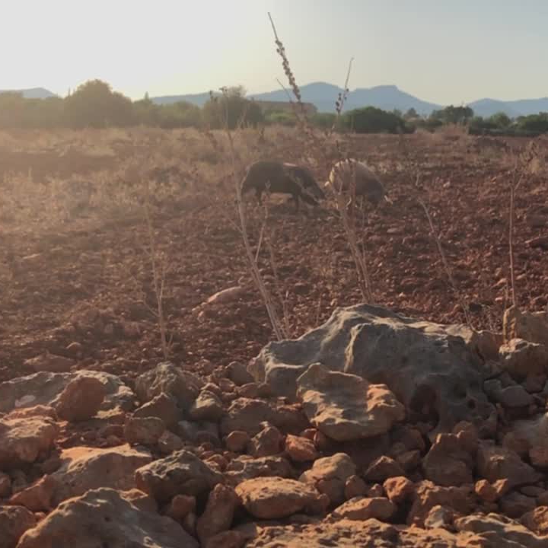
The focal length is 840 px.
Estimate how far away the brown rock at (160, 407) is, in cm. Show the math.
Endpoints: (137, 407), (180, 419)
Actual size ~ 14.4 cm
Apparent size = sqrt((180 - 137)**2 + (419 - 407)**2) = 45 px
Distance = focal length * actual size / apparent size = 840 * 14.4 / 45 = 268.8 cm
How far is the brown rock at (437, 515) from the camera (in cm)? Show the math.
Endpoints: (425, 517), (455, 517)
Actual size ~ 7.3 cm
Apparent size = 455 - 425 = 30 px
Distance = focal length * actual size / apparent size = 840 * 7.3 / 30 = 204.4 cm
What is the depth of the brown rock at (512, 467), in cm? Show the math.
Endpoints: (476, 454), (540, 478)
Actual size ~ 18.8 cm
Apparent size = sqrt((540 - 476)**2 + (478 - 454)**2) = 68 px
Distance = focal length * actual size / apparent size = 840 * 18.8 / 68 = 232.2 cm
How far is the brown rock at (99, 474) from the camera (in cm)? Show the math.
Endpoints: (49, 478), (153, 457)
Actual size ~ 28.5 cm
Apparent size = sqrt((153 - 49)**2 + (478 - 457)**2) = 106 px
Distance = focal length * actual size / apparent size = 840 * 28.5 / 106 = 225.8 cm
